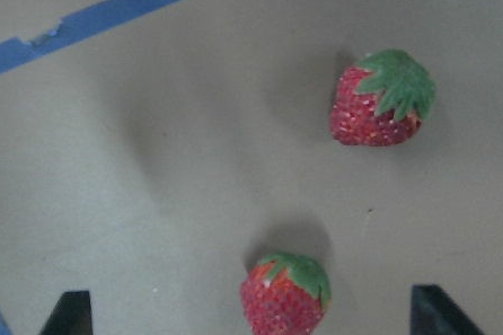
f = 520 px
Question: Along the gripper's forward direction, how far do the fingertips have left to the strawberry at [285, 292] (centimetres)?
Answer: 2.4

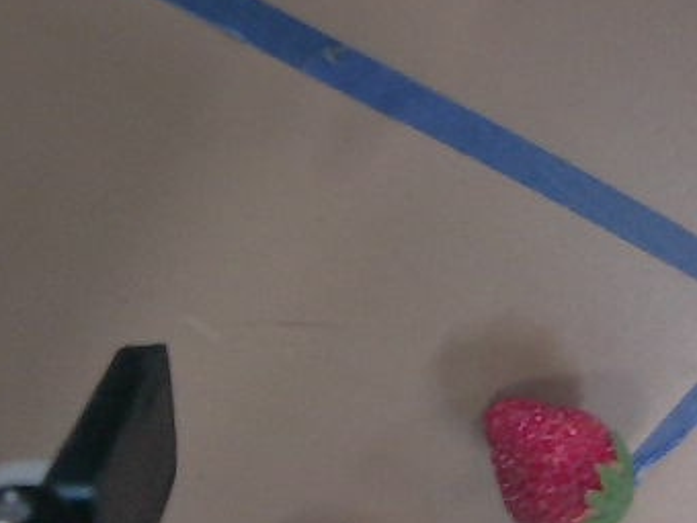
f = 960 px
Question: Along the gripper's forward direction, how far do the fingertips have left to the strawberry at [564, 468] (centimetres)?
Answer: 5.7

